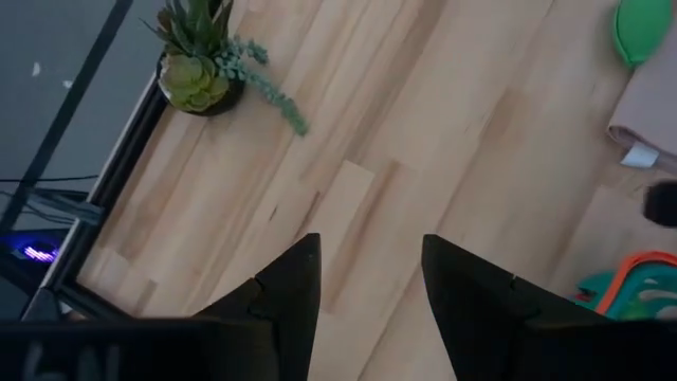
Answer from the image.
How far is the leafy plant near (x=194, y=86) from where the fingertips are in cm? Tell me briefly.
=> Around 34.3 centimetres to the leafy plant near (x=194, y=86).
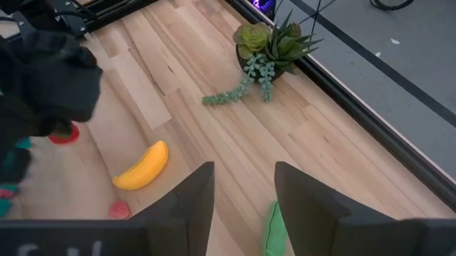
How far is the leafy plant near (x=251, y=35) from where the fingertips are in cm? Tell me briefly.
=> Around 32.5 centimetres to the leafy plant near (x=251, y=35).
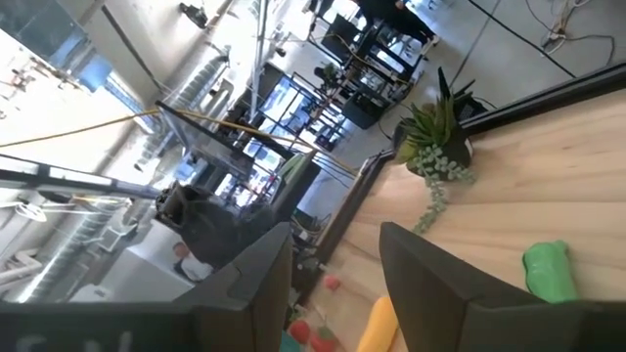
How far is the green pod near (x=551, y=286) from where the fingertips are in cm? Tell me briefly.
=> Around 21.2 centimetres to the green pod near (x=551, y=286).
